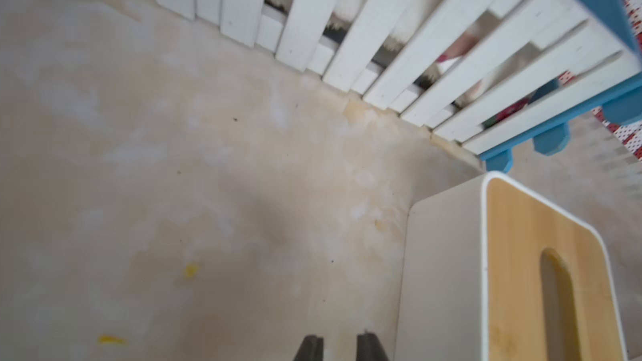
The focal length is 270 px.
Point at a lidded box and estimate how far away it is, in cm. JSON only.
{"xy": [531, 294], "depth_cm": 13.3}
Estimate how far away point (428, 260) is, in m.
0.153
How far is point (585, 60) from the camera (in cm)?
14.6
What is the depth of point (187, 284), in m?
0.118
